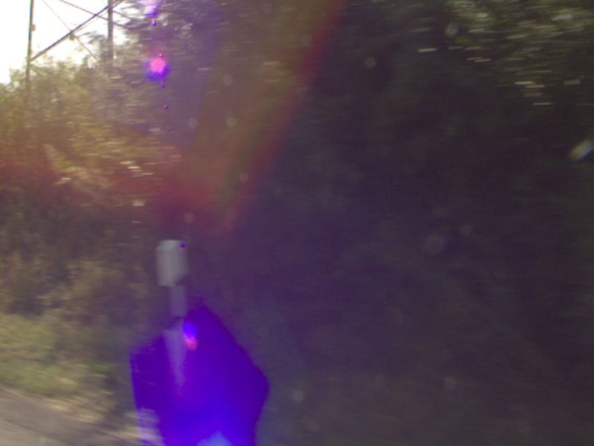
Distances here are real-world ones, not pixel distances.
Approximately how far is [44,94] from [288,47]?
17.7 ft

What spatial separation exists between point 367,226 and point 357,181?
44 cm

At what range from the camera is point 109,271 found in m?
7.45

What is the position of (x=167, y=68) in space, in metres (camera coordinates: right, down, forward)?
(-1.04, -1.18, 5.99)

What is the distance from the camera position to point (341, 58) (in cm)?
566

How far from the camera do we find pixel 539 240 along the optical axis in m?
5.06

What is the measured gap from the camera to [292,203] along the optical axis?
19.0ft

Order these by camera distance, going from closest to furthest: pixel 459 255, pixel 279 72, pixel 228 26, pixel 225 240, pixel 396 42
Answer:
pixel 279 72 < pixel 396 42 < pixel 225 240 < pixel 459 255 < pixel 228 26

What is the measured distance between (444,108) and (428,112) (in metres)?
0.32

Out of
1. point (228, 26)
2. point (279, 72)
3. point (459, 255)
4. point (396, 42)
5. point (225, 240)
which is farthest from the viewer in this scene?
point (228, 26)

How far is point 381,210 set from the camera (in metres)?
5.84

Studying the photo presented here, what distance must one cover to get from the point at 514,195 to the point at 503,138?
1.48 feet

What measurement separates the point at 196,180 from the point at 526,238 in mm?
2318

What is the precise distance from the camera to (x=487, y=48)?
5722mm

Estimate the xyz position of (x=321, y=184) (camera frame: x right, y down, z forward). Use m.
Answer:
(0.16, -0.27, 5.65)

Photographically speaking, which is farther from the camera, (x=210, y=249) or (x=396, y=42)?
(x=210, y=249)

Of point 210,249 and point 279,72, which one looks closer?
point 279,72

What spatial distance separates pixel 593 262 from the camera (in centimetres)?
464

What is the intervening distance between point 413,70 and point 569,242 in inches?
52.8

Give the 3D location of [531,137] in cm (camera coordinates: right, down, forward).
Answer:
(173, -64, 615)

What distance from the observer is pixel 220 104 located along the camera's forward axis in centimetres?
535

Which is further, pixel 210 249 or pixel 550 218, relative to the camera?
pixel 210 249

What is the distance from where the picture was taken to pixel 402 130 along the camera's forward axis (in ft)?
18.1
